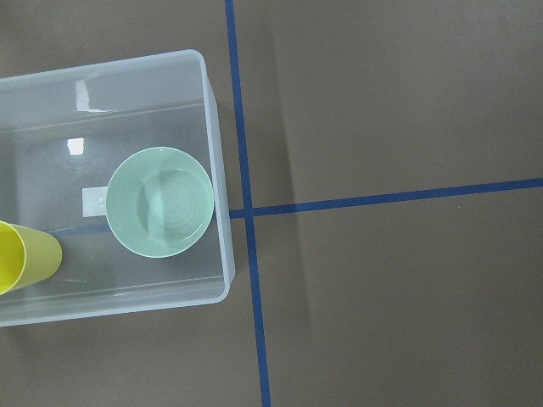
**how far is the spot at pixel (x=235, y=122) from the spot at pixel (x=126, y=340) in real life
Answer in a sentence.**
The distance separating the spot at pixel (x=126, y=340) and the spot at pixel (x=235, y=122) is roughly 28.7 centimetres.

**Camera distance of the spot at pixel (x=20, y=181)? Answer in a sentence.**
From where the picture was taken, the spot at pixel (x=20, y=181) is about 48.5 centimetres away.

**For this image, determine the depth of the spot at pixel (x=456, y=175). Answer in a sentence.**
From the viewpoint of this photo, the spot at pixel (x=456, y=175) is 45.5 centimetres away.

**What's the depth of the spot at pixel (x=126, y=340) in this frame? Answer in a sentence.**
The spot at pixel (x=126, y=340) has a depth from the camera of 45.9 centimetres.

**Work out how far the spot at pixel (x=81, y=200) is from the spot at pixel (x=299, y=265). Answer in a sentence.**
The spot at pixel (x=299, y=265) lies at a distance from the spot at pixel (x=81, y=200) of about 27.5 centimetres.

**How far away from the viewer does the spot at pixel (x=299, y=265) sit? Answer in a sentence.**
From the look of it, the spot at pixel (x=299, y=265) is 45.6 centimetres from the camera.

**How far away from the viewer does the spot at pixel (x=235, y=122) sit? Answer in a sentence.**
The spot at pixel (x=235, y=122) has a depth from the camera of 47.7 centimetres.

